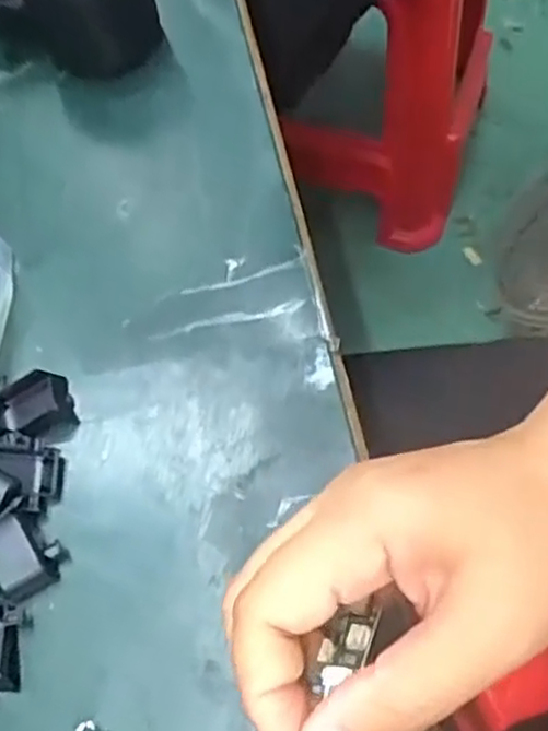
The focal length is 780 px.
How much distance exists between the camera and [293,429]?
0.309m

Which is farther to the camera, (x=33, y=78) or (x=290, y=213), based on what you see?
(x=33, y=78)

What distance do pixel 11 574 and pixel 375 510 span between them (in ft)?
0.492

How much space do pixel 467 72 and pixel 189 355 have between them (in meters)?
1.219

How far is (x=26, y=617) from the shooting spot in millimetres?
287

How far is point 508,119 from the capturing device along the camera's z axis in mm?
1474

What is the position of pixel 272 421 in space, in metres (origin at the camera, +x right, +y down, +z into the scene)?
(0.000, 0.023, 0.311)

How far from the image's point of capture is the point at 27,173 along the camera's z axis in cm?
37.9

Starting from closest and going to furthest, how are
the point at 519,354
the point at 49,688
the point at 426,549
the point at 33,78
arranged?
1. the point at 426,549
2. the point at 49,688
3. the point at 33,78
4. the point at 519,354

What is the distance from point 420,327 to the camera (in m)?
1.229

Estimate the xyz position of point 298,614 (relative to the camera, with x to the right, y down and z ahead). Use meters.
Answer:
(0.006, 0.066, 0.202)

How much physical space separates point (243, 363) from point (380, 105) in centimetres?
91.1

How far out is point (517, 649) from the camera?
198mm

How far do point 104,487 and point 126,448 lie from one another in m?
0.018

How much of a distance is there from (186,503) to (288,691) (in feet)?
0.364

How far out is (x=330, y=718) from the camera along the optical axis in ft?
0.654

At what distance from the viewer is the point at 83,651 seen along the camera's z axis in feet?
0.922

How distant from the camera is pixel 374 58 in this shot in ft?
3.490

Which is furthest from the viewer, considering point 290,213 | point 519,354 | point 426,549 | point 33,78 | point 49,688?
point 519,354

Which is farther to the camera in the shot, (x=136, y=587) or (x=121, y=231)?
(x=121, y=231)

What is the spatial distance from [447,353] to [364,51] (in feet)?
2.114

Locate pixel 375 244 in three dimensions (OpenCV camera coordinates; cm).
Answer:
(15.9, -18.8, 123.3)

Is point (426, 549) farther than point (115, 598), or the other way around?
point (115, 598)
